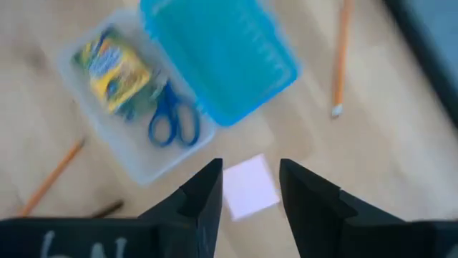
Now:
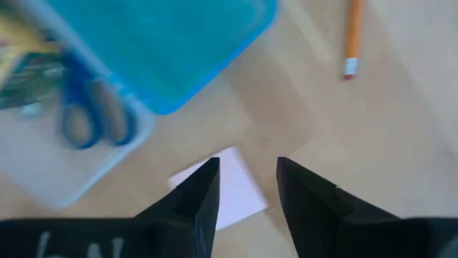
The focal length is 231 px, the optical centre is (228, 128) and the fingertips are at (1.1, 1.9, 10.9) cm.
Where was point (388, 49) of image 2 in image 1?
[360, 103]
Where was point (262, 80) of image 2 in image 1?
[284, 115]
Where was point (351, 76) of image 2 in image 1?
[338, 116]
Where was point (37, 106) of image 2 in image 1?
[136, 114]
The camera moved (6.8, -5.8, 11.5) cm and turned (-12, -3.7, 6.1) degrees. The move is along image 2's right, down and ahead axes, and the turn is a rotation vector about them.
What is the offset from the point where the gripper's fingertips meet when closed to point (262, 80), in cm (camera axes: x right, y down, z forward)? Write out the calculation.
Match in image 1: (284, 115)
Lens distortion: small
With the camera's turn undone = (284, 115) rotated by (12, 3.7, -6.1) degrees = (298, 57)
Disparity in x = 298 - 262 = 36 px
Pixels from centre = 298 - 228 = 70 px
Depth = (focal length * move right - pixels from centre * move ahead) / disparity = (231 * 6.8 - 70 * 11.5) / 36 = (1570.8 - 805) / 36 = 765.8 / 36 = 21.3 cm
Right of the camera = (x - centre x) * depth / focal length = (262 - 228) * 21.3 / 231 = 3.1 cm
Down from the camera = (y - centre y) * depth / focal length = (80 - 128) * 21.3 / 231 = -4.4 cm
From the fingertips = (right, down, depth) - fingertips = (3.1, -4.4, 21.3) - (1.1, 1.9, 10.9) = (2.0, -6.3, 10.4) cm
Between the fingers? no
